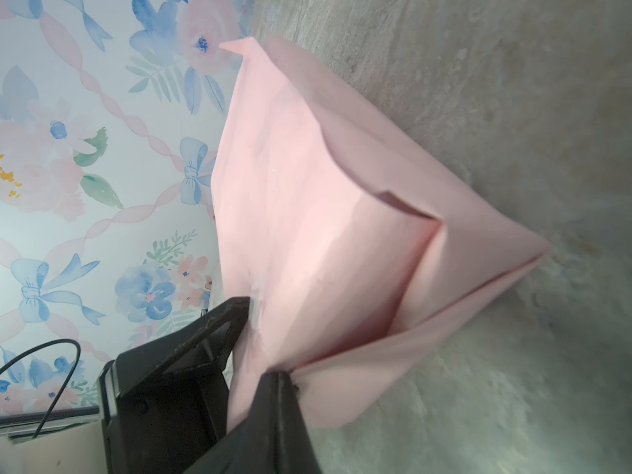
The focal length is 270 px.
Depth order question: does the spot at (x=336, y=442) come after the spot at (x=111, y=390) going away from the camera? Write 1 for yes and 0 for no.
1

Depth order question: does the spot at (x=262, y=396) come after the spot at (x=556, y=38) going away from the camera? Write 1 for yes and 0 for no.
0

Depth order question: does the spot at (x=188, y=306) come after the spot at (x=558, y=301) going away from the camera? Write 1 for yes and 0 for no.
1

